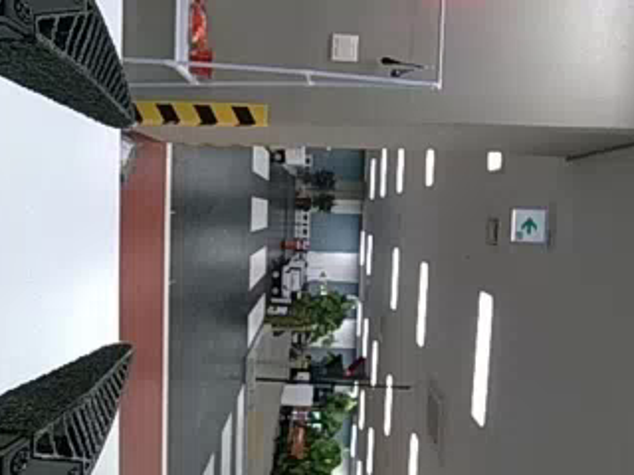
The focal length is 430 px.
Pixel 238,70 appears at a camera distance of 202.1 centimeters.
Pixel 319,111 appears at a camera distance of 206.3 centimeters.
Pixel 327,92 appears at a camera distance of 205.4 centimeters.
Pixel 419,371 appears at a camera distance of 651.5 centimeters.
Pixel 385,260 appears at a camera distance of 902.7 centimeters.
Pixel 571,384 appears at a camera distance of 271.9 centimeters.
